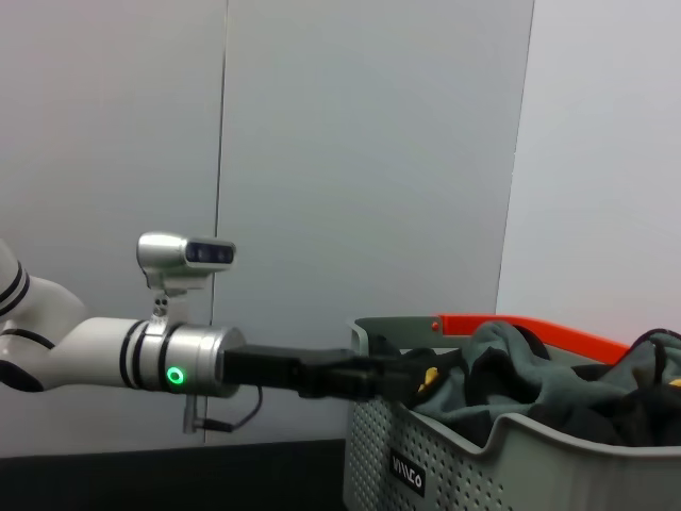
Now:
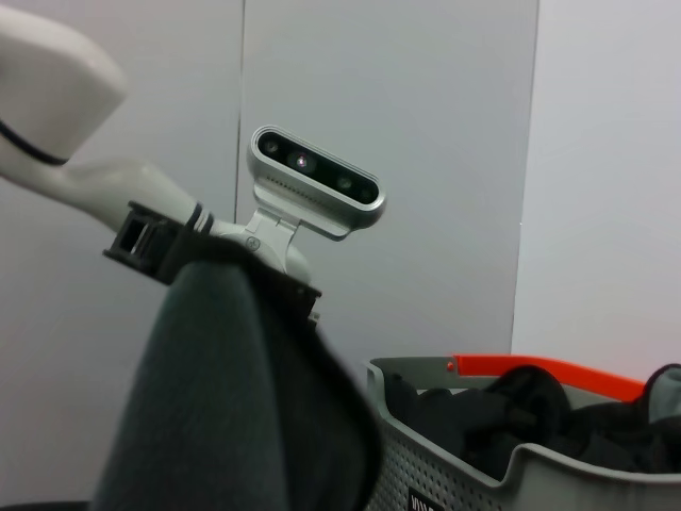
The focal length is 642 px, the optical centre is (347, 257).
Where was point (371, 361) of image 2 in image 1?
[356, 321]
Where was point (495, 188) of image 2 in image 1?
[486, 144]
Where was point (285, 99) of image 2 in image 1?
[271, 46]
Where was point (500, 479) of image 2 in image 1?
[482, 446]
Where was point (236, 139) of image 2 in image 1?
[220, 88]
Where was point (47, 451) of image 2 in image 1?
[27, 405]
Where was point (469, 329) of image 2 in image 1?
[455, 287]
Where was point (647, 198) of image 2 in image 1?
[640, 159]
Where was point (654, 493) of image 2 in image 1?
[636, 466]
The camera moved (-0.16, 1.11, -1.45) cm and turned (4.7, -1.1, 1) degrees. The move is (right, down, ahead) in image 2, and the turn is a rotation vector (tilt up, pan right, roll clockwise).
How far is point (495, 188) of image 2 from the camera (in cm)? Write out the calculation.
In image 1: (486, 144)
Lens distortion: small
Corrected for the turn = (486, 144) rotated by (-4.7, 1.1, -1) degrees = (496, 195)
Disparity in y = 195 - 188 = 7 px, too small to triangulate
Depth ≈ 90.1 cm
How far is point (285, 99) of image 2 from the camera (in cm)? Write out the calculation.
In image 1: (271, 46)
Lens distortion: small
Corrected for the turn = (271, 46) rotated by (-4.7, 1.1, -1) degrees = (282, 105)
Disparity in y = 105 - 99 = 6 px, too small to triangulate
Depth ≈ 79.4 cm
